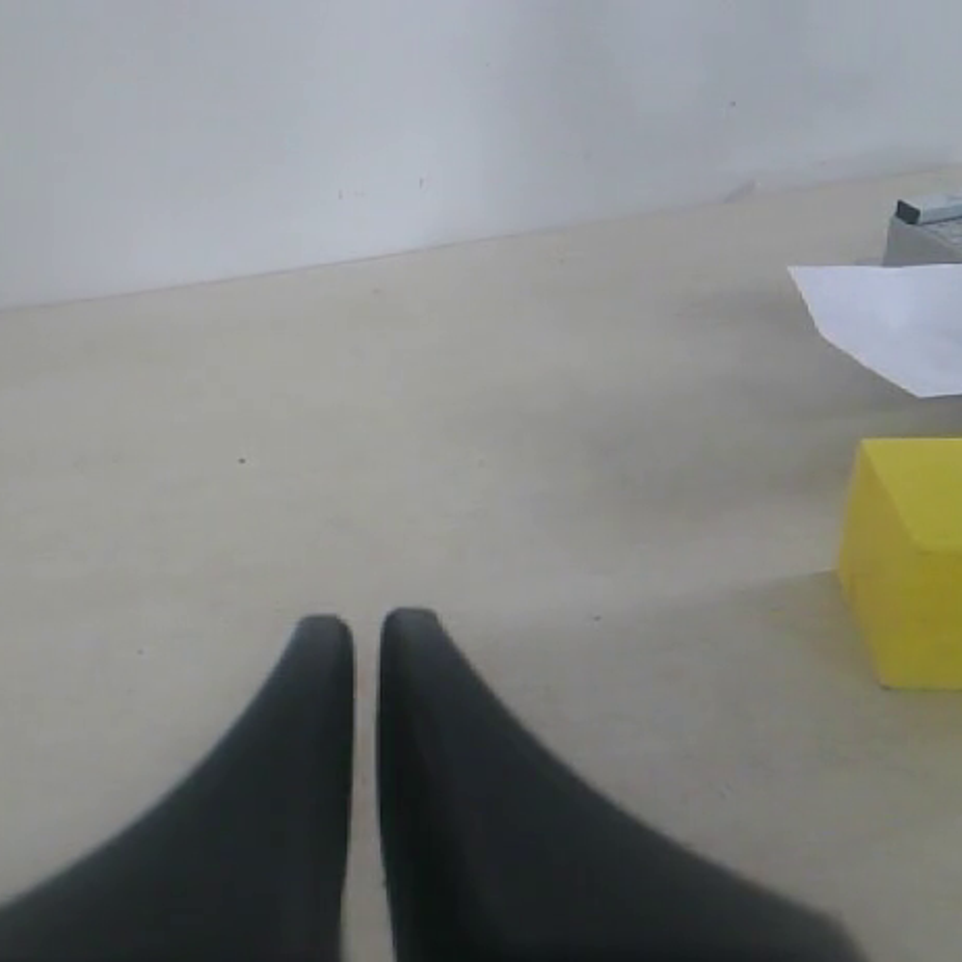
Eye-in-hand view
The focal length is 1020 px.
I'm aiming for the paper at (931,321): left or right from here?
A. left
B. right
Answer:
B
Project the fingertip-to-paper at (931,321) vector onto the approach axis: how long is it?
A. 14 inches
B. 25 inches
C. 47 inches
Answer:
A
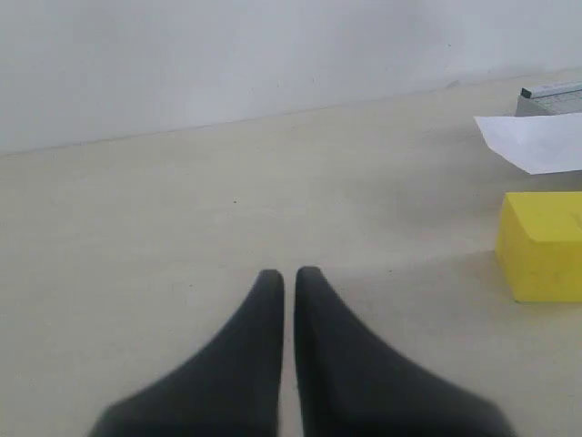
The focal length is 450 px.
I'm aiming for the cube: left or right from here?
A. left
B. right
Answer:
B
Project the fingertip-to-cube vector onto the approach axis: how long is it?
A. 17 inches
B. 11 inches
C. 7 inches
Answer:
C
